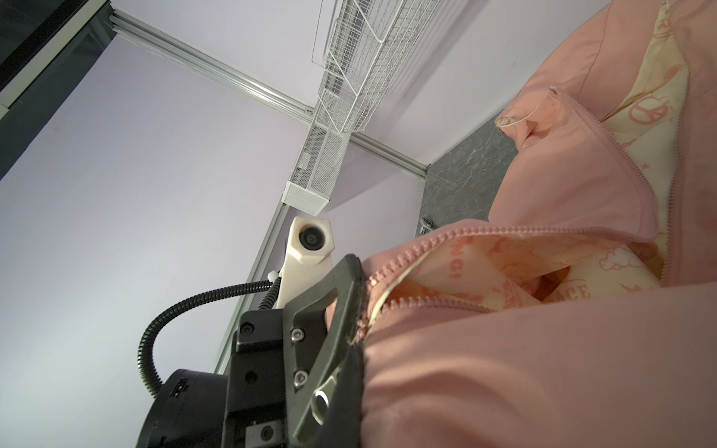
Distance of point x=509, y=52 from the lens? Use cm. I'd say 49.4cm.
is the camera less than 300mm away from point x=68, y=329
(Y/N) N.
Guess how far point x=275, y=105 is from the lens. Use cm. Depth: 72.7cm.
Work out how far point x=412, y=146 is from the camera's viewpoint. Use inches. Estimated at 31.4in.
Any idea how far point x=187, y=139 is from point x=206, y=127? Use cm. Just about 5.7cm.
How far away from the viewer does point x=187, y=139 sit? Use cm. Somewhere near 63.6cm.
